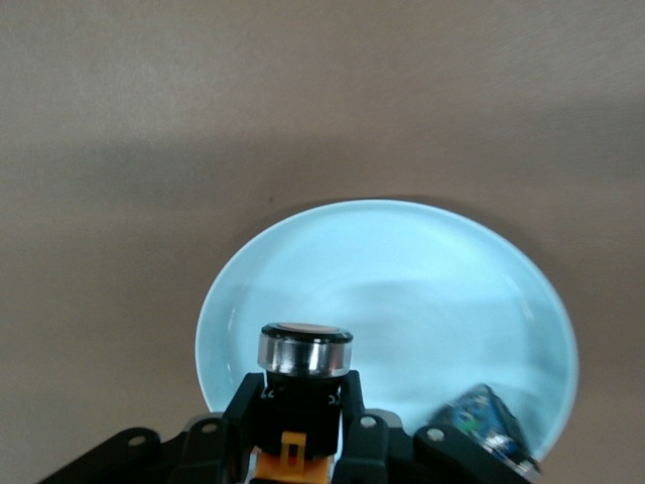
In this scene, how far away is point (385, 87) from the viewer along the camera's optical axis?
0.542 ft

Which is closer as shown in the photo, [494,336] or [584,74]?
[584,74]

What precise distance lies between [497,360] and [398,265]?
0.234 feet

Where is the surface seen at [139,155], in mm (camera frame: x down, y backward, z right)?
(-44, -191, -91)

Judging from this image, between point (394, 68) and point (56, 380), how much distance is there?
10.65 inches

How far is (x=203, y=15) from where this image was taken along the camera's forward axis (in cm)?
16.6

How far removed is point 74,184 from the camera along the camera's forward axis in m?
0.20

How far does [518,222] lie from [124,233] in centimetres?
19.6

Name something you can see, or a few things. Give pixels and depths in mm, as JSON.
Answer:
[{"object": "orange switch", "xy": [299, 404], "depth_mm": 133}]

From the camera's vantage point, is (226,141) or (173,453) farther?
(226,141)

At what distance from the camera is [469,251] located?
178 millimetres

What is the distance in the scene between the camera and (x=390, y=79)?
0.16 meters

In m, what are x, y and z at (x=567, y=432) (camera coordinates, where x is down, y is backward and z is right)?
(0.099, -0.207, 0.130)

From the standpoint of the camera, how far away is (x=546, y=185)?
0.17 metres

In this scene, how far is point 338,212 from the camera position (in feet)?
0.58

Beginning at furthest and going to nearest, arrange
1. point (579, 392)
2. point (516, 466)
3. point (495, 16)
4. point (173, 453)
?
point (579, 392) → point (516, 466) → point (495, 16) → point (173, 453)

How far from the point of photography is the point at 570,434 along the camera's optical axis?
8.18 inches

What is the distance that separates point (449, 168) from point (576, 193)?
0.182 feet
